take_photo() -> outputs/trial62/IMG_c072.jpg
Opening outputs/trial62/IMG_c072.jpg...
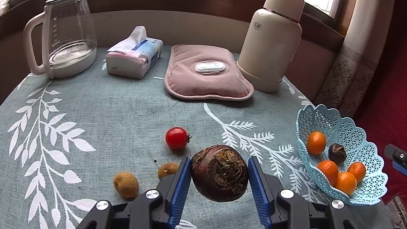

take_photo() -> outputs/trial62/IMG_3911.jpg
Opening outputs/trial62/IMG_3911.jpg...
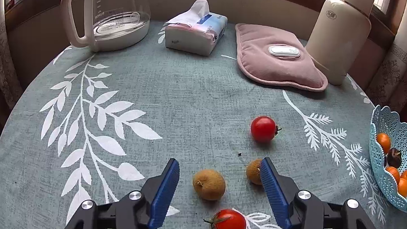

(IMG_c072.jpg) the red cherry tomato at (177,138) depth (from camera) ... 210 mm
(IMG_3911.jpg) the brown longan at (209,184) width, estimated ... 28 mm
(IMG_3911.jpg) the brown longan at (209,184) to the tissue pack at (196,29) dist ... 250 mm
